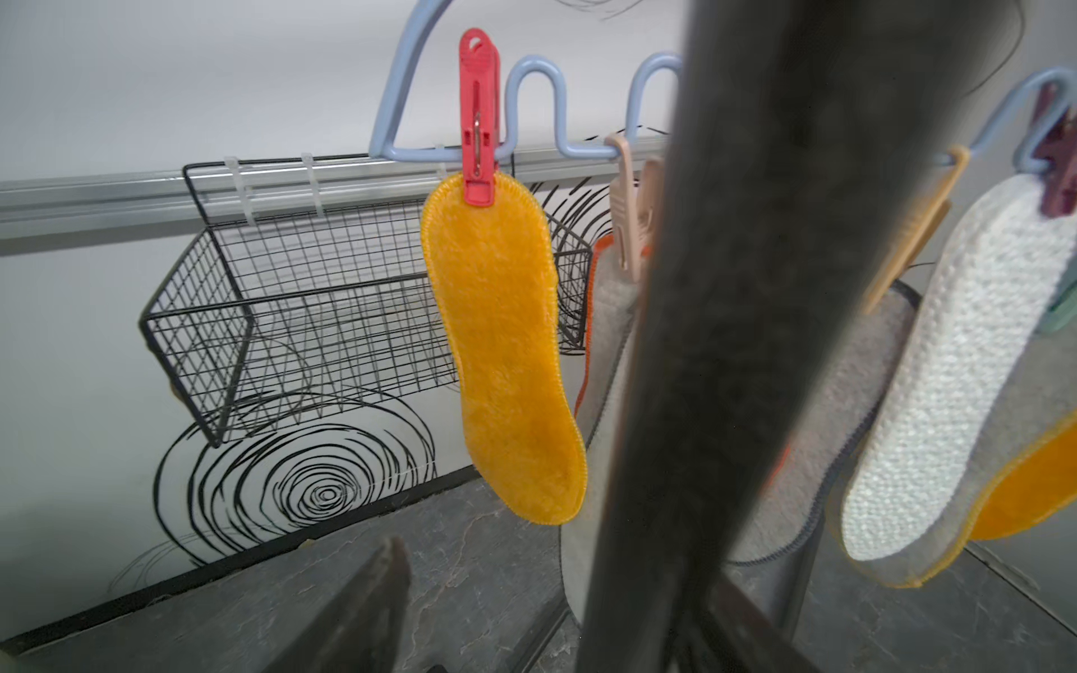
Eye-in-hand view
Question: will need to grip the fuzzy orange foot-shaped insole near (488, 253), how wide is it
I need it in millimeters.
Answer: 56 mm

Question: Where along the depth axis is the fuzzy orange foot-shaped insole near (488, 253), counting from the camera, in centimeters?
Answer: 17 cm

